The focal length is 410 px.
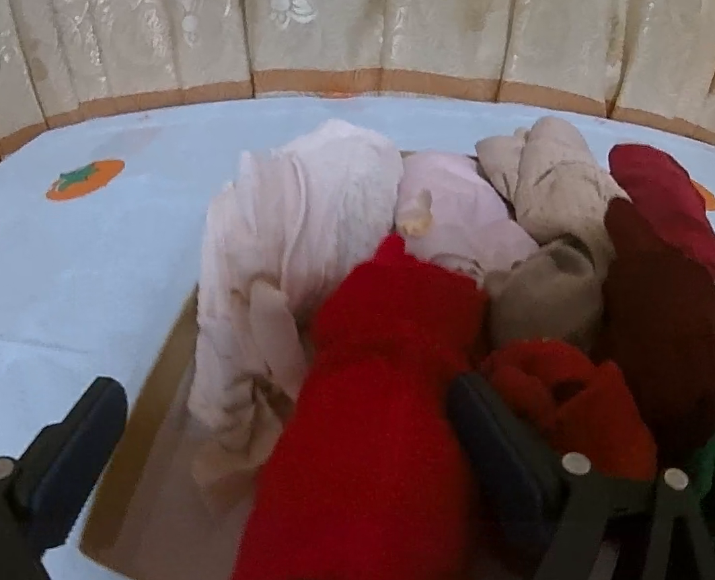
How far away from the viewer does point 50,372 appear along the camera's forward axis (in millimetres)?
150

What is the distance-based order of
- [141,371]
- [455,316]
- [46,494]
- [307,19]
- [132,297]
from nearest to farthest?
[46,494] < [455,316] < [141,371] < [132,297] < [307,19]

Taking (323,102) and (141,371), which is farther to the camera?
(323,102)

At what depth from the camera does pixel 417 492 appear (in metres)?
0.074

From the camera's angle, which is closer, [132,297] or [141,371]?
[141,371]

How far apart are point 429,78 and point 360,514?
506mm

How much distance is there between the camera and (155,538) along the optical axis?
4.11 inches

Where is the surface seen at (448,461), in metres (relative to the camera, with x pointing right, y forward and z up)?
(0.022, 0.086, -0.038)

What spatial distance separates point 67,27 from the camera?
35.5cm

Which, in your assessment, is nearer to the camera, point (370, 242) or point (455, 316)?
point (455, 316)

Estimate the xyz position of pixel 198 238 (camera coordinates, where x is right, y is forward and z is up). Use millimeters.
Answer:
(-96, 234, 31)

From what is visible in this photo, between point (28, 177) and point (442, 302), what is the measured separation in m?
0.441

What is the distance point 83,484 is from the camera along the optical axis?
7.0cm

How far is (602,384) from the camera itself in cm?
9.5

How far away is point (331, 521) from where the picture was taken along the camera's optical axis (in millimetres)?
65

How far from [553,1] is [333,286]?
1.611ft

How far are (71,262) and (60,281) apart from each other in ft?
0.063

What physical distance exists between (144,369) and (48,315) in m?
0.079

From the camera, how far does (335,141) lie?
0.197 m

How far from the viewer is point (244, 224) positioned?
5.66 inches

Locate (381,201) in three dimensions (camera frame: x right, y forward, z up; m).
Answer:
(0.011, 0.184, 0.040)

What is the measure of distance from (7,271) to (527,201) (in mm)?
329

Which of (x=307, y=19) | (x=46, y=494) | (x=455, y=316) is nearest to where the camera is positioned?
(x=46, y=494)
